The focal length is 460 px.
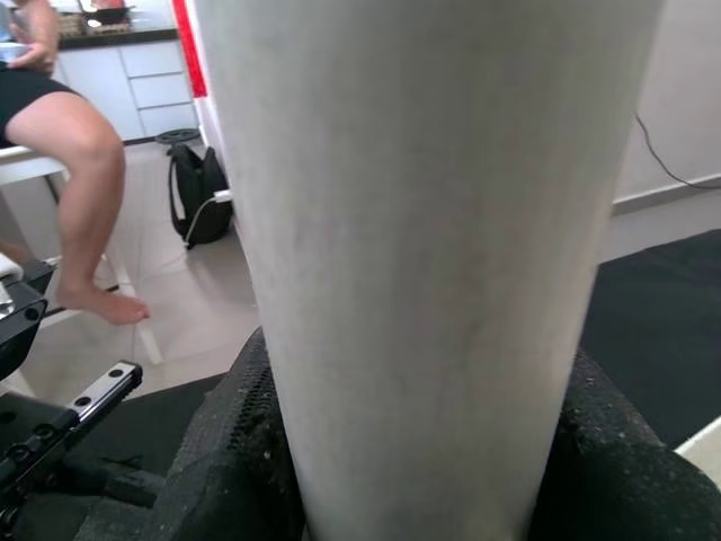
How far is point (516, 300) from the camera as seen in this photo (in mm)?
50

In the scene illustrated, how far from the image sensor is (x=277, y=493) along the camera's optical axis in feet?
0.198

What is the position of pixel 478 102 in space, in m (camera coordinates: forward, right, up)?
(0.039, 0.010, 0.014)

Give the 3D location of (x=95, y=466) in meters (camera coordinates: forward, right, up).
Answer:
(0.160, -0.093, -0.070)

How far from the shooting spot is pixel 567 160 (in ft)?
0.143

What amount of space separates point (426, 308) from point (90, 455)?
16.8 centimetres

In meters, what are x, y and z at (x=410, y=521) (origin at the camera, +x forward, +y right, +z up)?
(0.056, 0.006, -0.031)

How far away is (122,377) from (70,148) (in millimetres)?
898

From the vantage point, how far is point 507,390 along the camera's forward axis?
5.2 centimetres

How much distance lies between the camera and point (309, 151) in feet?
0.141

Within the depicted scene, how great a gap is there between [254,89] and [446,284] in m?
0.027

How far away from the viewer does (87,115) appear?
94.1 centimetres

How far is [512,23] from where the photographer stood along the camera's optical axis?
0.122 ft

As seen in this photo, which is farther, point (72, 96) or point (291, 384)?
point (72, 96)

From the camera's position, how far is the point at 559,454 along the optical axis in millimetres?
61

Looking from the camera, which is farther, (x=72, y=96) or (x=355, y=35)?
(x=72, y=96)

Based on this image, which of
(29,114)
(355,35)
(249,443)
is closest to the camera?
(355,35)

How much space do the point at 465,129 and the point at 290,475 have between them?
0.050 m

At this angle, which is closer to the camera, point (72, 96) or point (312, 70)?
point (312, 70)

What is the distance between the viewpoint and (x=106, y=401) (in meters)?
0.190

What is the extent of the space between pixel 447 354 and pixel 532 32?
0.032 m

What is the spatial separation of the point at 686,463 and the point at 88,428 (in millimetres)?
199

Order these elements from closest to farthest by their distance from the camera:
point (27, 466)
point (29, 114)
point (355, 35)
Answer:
point (355, 35) → point (27, 466) → point (29, 114)
